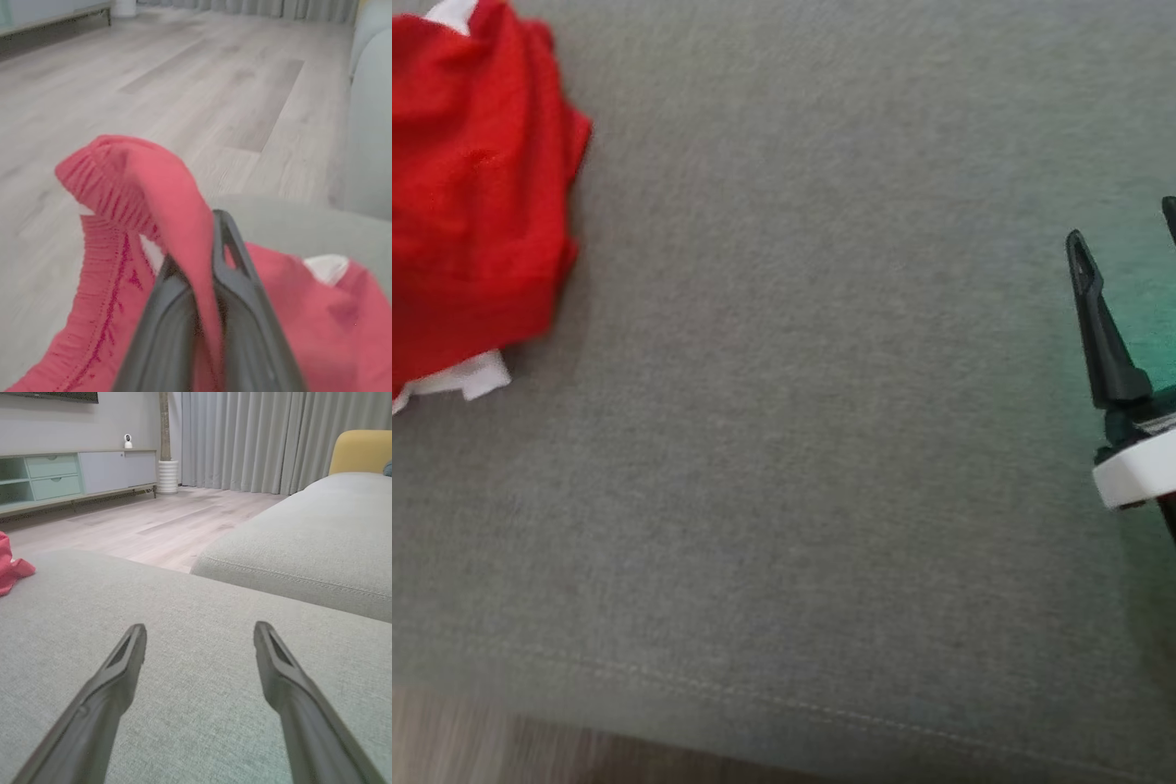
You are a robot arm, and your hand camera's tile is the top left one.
I'd like the distance from the camera to point (217, 138).
Answer: ~130 cm
Could you work out the distance between point (29, 170) and point (217, 138)?
Answer: ~61 cm
Camera-to-point (29, 170) range?
Answer: ~111 cm
Depth estimate for point (310, 250), please.
Answer: ~31 cm
Between point (303, 142) and point (249, 56), which is nearer the lens?
Answer: Point (303, 142)
Tell me the distance between point (310, 250) and point (25, 36).
Answer: ~275 cm
Can you tell how far point (225, 85) is from the camera?
Answer: ~177 cm
From this vantage point, how far off is point (25, 36)?
Answer: ~249 cm
